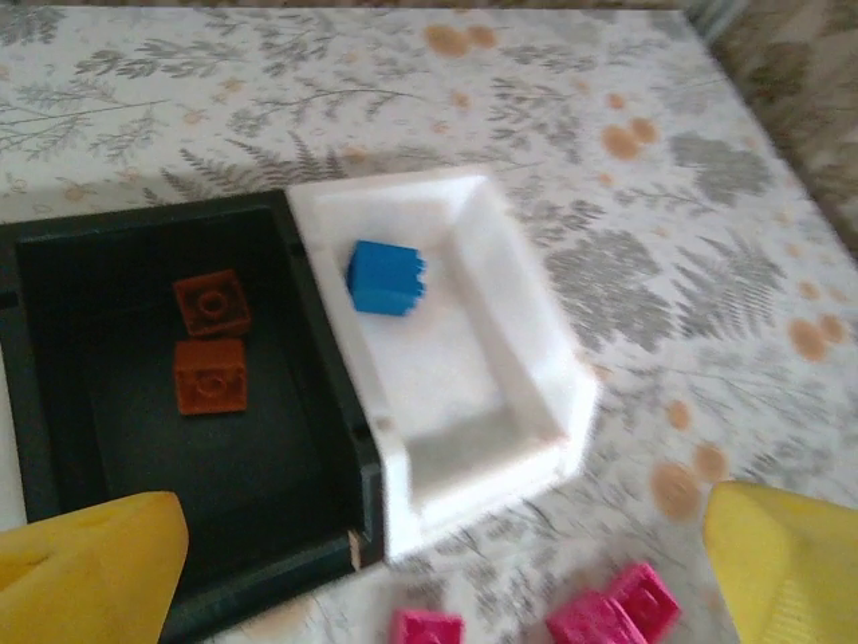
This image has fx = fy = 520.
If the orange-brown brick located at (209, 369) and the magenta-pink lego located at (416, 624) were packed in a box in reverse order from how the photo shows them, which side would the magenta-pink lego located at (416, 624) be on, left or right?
left
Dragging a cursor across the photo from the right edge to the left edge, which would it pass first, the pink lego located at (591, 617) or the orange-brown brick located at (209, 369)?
the pink lego
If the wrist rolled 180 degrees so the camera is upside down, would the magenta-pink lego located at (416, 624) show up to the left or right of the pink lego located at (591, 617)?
right
